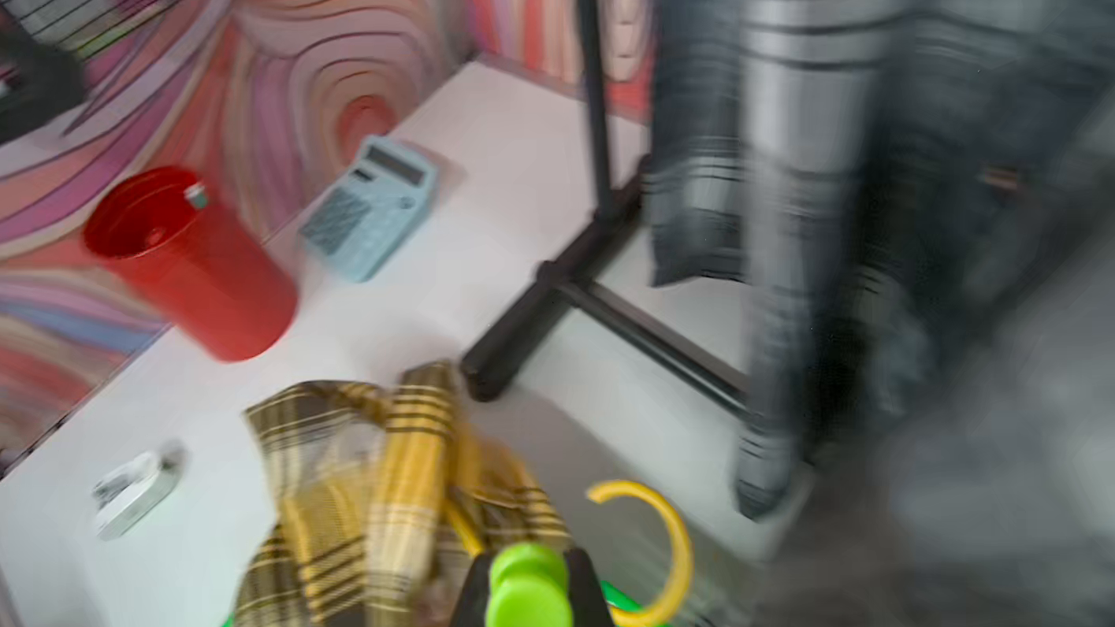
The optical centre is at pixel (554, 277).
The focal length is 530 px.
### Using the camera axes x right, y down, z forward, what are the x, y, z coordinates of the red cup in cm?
-27.8, -1.1, 45.4

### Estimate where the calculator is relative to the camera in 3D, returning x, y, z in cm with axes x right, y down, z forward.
-18.0, -7.6, 58.9

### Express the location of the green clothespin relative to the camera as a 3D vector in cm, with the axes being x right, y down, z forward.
-0.1, 4.3, 7.1

